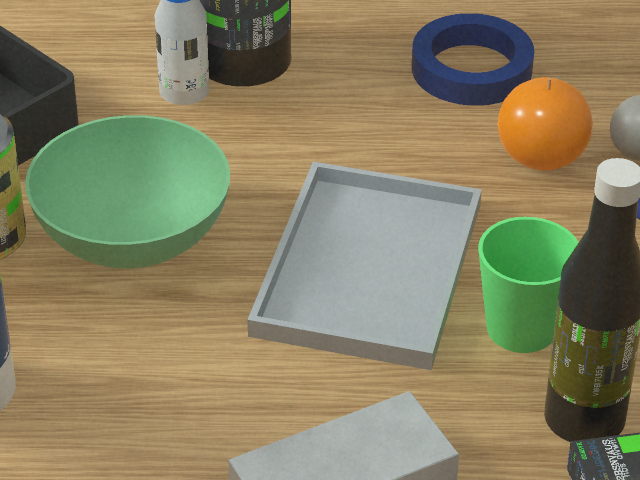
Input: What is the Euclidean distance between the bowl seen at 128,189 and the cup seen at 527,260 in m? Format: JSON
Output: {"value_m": 0.35}
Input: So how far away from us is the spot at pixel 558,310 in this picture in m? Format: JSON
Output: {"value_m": 1.30}
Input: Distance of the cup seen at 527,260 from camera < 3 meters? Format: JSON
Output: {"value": true}
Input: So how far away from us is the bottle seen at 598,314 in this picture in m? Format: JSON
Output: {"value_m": 1.26}
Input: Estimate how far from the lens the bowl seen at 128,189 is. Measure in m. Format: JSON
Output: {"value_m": 1.55}
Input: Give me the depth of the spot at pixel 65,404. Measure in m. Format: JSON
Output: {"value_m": 1.38}
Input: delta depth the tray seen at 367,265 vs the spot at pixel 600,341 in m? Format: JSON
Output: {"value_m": 0.21}
